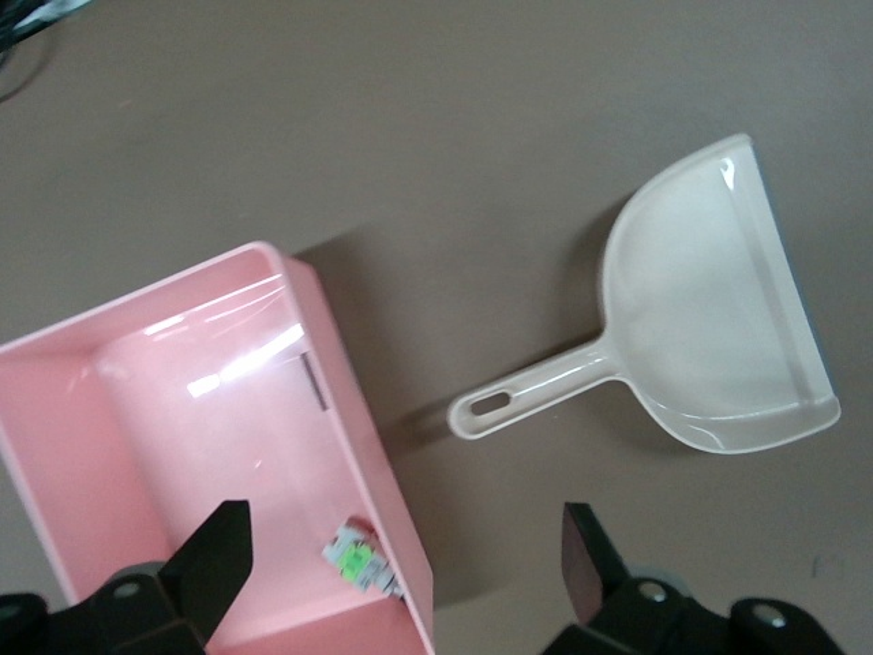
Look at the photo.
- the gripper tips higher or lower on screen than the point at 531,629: higher
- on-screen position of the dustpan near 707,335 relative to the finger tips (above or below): above
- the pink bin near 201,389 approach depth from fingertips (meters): 0.30
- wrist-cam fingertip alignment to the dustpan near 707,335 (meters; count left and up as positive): -0.22, 0.04
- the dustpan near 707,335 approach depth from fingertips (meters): 0.26
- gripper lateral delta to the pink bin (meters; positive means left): 0.20
